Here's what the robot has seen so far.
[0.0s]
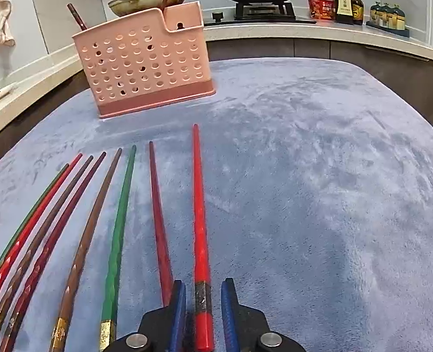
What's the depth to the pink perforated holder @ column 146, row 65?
From the lens, the pink perforated holder @ column 146, row 65 is about 34.9 cm away.

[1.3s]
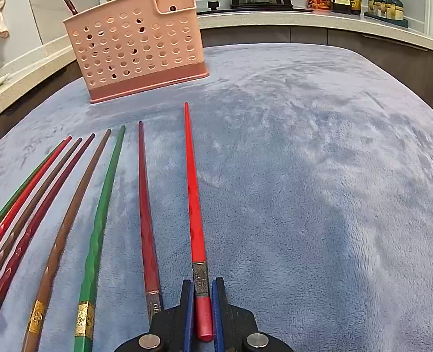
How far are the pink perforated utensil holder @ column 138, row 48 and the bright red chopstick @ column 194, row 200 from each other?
The estimated distance from the bright red chopstick @ column 194, row 200 to the pink perforated utensil holder @ column 138, row 48 is 27.2 cm.

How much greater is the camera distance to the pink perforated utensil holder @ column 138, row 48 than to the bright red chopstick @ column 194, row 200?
The distance from the camera to the pink perforated utensil holder @ column 138, row 48 minus the distance to the bright red chopstick @ column 194, row 200 comes out to 16.6 cm.

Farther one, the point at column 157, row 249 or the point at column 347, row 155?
When the point at column 157, row 249 and the point at column 347, row 155 are compared by camera distance, the farther is the point at column 347, row 155.

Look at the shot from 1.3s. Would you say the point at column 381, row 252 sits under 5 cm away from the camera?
No.

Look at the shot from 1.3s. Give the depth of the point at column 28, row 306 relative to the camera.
The picture puts the point at column 28, row 306 at a depth of 11.7 cm.

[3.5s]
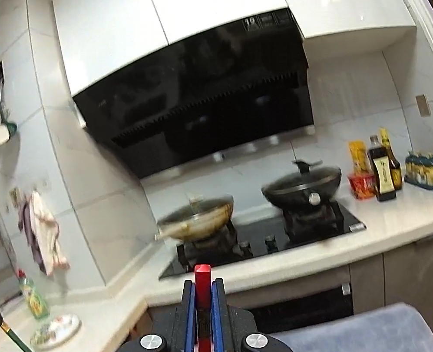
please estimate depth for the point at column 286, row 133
From the lens, the point at column 286, row 133 is about 122.2 cm away.

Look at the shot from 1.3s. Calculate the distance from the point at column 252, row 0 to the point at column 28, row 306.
The distance of the point at column 252, row 0 from the point at column 28, row 306 is about 113.5 cm.

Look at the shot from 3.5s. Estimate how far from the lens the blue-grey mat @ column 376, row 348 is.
In camera coordinates, the blue-grey mat @ column 376, row 348 has a depth of 36.0 cm.

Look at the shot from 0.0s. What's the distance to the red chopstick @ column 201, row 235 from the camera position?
The red chopstick @ column 201, row 235 is at a depth of 16.9 cm.

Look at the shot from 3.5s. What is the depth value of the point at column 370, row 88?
In camera coordinates, the point at column 370, row 88 has a depth of 116.0 cm.

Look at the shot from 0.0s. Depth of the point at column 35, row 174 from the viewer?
From where the picture was taken, the point at column 35, row 174 is about 29.1 cm away.

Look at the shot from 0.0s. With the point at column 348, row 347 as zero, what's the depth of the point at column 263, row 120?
The distance from the camera to the point at column 263, row 120 minus the distance to the point at column 348, row 347 comes out to 19.5 cm.

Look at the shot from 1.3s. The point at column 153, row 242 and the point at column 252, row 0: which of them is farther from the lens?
For the point at column 153, row 242 versus the point at column 252, row 0, the deeper object is the point at column 252, row 0.

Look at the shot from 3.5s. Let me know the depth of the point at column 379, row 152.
The point at column 379, row 152 appears at a camera distance of 92.9 cm.

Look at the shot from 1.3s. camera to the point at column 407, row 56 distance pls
Looking through the camera, the point at column 407, row 56 is about 70.4 cm away.

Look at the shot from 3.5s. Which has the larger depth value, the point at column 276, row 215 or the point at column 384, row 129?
Of the point at column 276, row 215 and the point at column 384, row 129, the one with the larger depth is the point at column 276, row 215.

